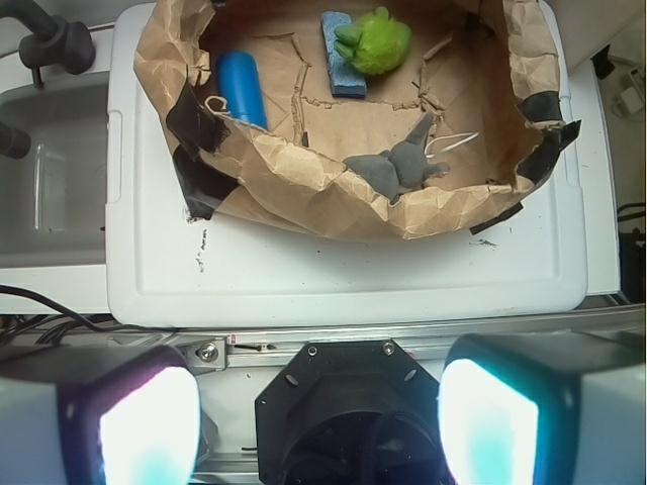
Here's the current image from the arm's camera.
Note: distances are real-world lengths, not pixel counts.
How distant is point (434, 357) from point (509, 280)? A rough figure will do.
About 9 cm.

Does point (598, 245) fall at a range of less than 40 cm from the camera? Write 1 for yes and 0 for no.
1

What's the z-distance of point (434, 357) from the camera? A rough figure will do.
Point (434, 357) sits about 27 cm away.

